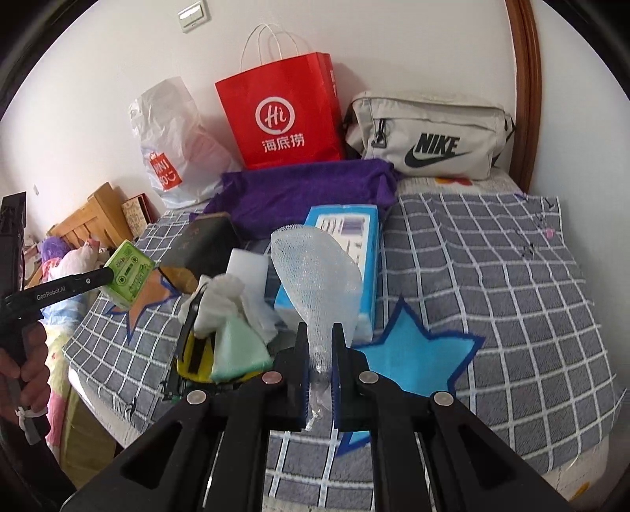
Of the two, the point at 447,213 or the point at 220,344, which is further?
the point at 447,213

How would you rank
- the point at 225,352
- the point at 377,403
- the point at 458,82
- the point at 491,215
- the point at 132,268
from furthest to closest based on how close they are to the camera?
the point at 458,82, the point at 491,215, the point at 132,268, the point at 225,352, the point at 377,403

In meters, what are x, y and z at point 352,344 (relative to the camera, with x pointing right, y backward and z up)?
(0.033, -0.235, -0.076)

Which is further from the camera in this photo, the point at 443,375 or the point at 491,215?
the point at 491,215

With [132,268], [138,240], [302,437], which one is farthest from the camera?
[138,240]

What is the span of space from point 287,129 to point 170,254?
33.4 cm

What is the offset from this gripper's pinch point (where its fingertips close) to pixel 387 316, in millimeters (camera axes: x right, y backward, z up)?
(71, -121, -15)

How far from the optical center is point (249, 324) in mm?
226

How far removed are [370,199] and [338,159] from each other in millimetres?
153

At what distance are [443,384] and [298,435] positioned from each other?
139 mm

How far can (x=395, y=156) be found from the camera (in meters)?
0.429

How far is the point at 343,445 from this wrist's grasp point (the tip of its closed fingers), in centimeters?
12.1

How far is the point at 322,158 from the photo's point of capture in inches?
18.98

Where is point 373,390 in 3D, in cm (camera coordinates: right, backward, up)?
(1.6, -6.7, -3.8)

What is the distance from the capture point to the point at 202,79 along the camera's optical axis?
44.2 cm

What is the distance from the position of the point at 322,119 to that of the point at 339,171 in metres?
0.115

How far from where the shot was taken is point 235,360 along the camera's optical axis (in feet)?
0.671

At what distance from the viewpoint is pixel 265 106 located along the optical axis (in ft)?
1.331

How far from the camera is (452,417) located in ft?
0.168

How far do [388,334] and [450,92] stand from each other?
0.571 meters

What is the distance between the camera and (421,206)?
369 mm

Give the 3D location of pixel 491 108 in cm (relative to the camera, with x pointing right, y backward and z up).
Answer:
(35.2, -31.9, 32.7)

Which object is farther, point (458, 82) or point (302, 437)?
point (458, 82)

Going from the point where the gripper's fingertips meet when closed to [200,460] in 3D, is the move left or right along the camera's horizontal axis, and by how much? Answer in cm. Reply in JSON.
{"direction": "left", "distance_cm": 3.1}

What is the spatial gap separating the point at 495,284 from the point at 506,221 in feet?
0.513

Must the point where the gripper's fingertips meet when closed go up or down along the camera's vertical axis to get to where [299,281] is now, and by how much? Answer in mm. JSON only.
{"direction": "up", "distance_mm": 29}

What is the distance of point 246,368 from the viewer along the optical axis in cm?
20.6
